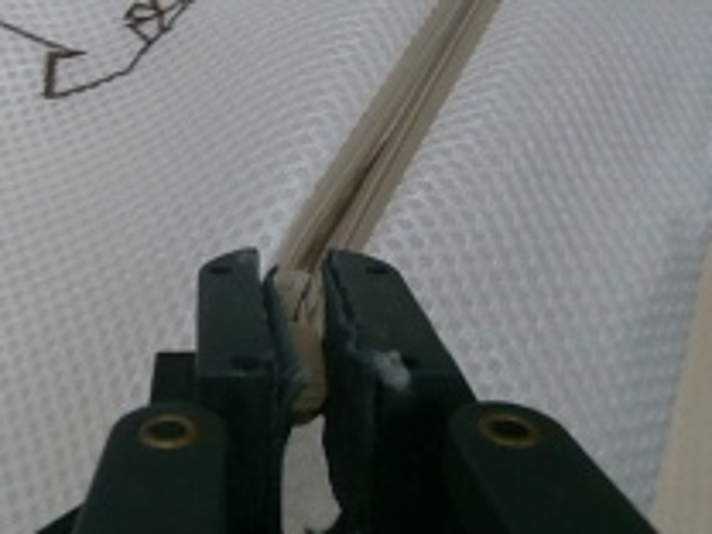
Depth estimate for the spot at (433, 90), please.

about 0.21 m

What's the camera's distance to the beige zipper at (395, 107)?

about 0.21 m

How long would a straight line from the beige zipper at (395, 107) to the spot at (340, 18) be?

about 0.03 m

